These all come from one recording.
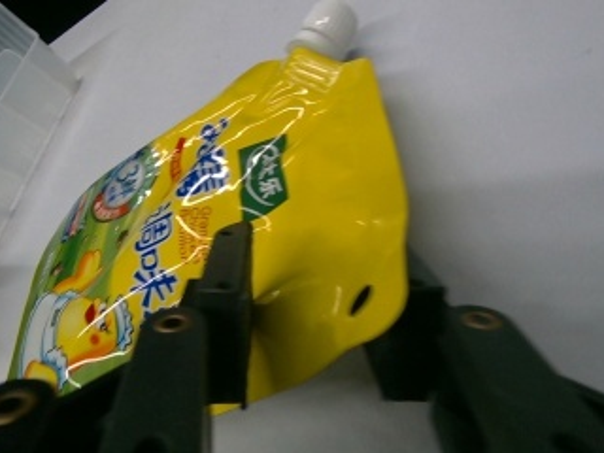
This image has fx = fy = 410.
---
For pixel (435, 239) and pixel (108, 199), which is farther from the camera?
Pixel (108, 199)

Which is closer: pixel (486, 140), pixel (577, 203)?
Pixel (577, 203)

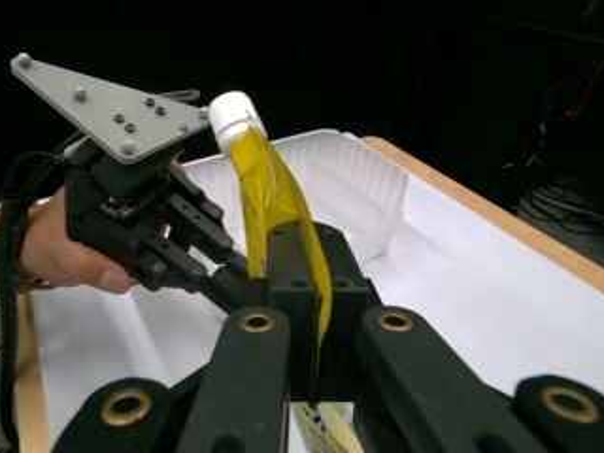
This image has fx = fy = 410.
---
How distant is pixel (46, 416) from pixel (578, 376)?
42.3 centimetres

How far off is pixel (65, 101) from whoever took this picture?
17.6 centimetres

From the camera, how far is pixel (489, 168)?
164.6 centimetres

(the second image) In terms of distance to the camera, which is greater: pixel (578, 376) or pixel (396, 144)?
Pixel (396, 144)

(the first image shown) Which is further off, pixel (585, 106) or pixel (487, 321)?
Pixel (585, 106)

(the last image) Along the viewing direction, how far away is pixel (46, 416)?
28.1 centimetres

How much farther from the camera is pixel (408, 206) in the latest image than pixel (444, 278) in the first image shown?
43.0 centimetres

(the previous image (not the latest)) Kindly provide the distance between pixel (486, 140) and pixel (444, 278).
4.4 centimetres

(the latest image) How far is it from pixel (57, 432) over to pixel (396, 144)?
151.2 centimetres

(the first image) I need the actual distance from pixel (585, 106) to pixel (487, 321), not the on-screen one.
7.7 centimetres

